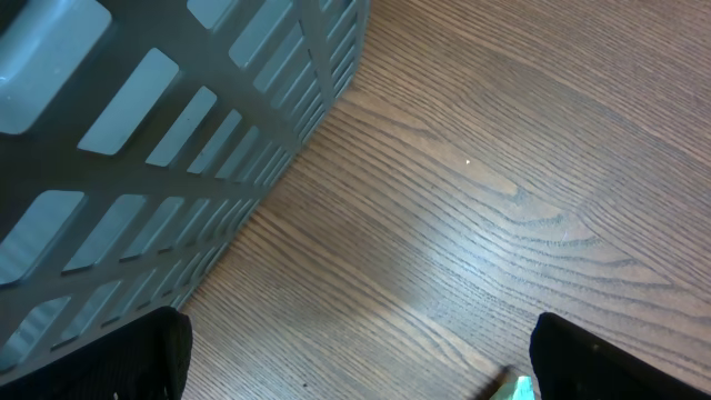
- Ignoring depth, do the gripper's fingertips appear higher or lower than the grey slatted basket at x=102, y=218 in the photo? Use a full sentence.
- In the photo, the gripper's fingertips appear lower than the grey slatted basket at x=102, y=218.
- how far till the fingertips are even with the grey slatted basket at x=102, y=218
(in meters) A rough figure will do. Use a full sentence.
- Only counting the approach direction, the grey slatted basket at x=102, y=218 is forward of the fingertip plane by 0.03 m.
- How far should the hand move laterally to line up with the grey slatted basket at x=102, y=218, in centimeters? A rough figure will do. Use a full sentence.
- The left/right displacement of the grey slatted basket at x=102, y=218 relative to the tool tip is 8 cm left.
